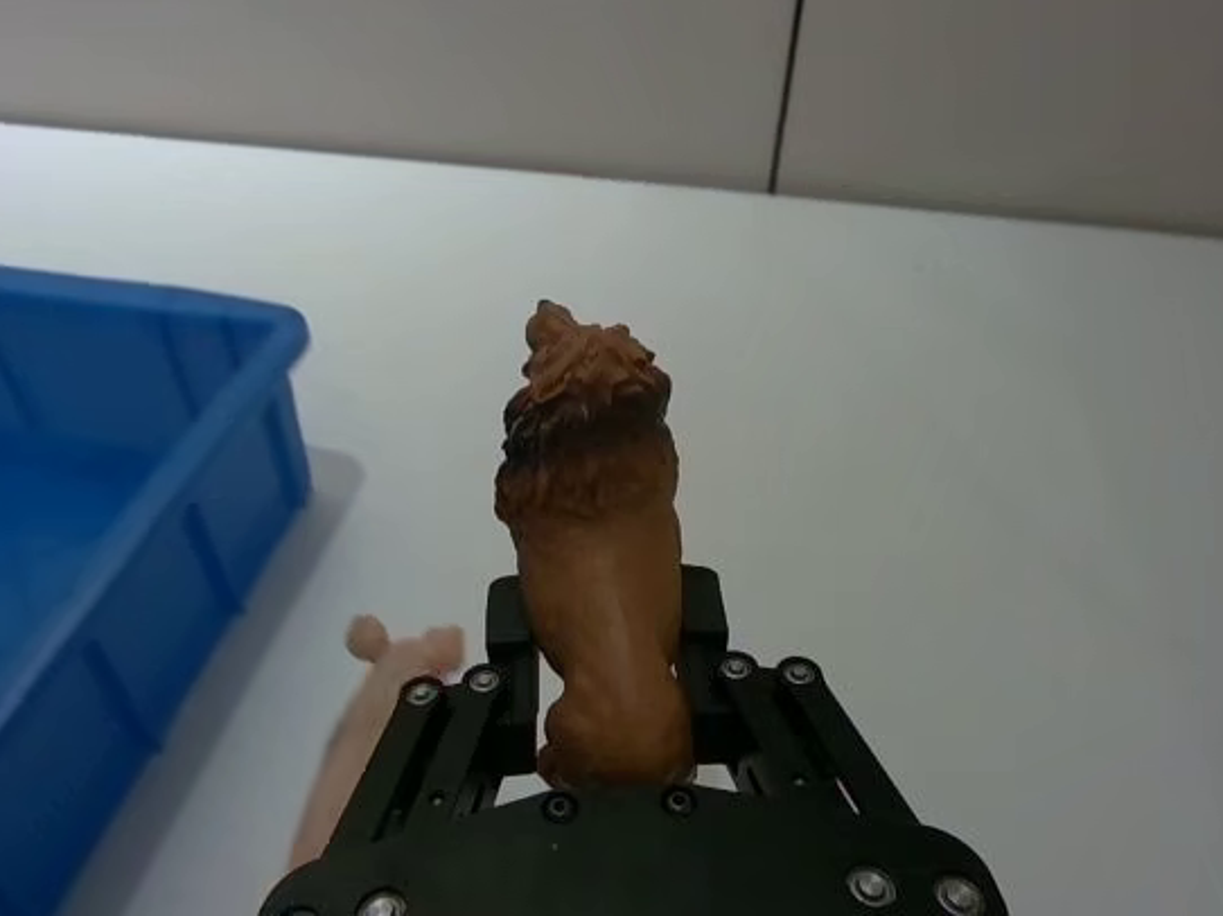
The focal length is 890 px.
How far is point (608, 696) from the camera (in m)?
0.143
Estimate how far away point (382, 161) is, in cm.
53.4
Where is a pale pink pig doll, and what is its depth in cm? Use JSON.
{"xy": [434, 655], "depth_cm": 22.9}
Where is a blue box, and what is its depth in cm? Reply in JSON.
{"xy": [82, 459], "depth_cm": 33.3}
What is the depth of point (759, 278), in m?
0.443
